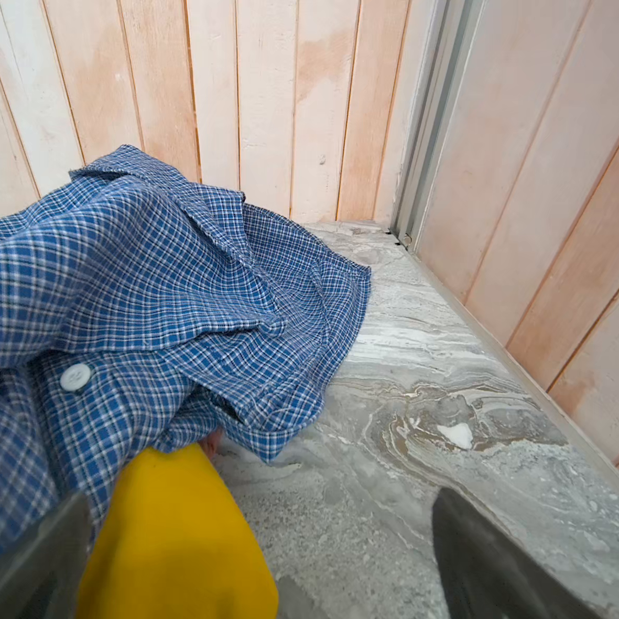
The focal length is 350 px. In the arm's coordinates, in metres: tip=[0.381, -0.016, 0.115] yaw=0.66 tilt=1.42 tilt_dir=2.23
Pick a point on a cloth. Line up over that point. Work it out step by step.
Cloth: at (145, 278)
Going straight down, the gripper lands: below the picture
Offset right in the picture ~ -0.059 m
Offset up in the picture ~ 0.114 m
Picture right, in the arm's axes = (cos(yaw), sin(yaw)) = (cos(0.66), sin(0.66)) = (0.790, 0.613)
Picture up, in the arm's axes = (-sin(yaw), cos(yaw)) = (-0.613, 0.790)
Move = offset right * picture right + offset up * picture up = -0.059 * (0.790, 0.613) + 0.114 * (-0.613, 0.790) = (-0.116, 0.054) m
Target = tip + move = (0.381, -0.016) + (-0.116, 0.054) = (0.265, 0.038) m
Length of the move = sqrt((-0.116)**2 + 0.054**2) = 0.128 m
Lined up to begin with (within 0.02 m)? 0.128 >= 0.02, so no
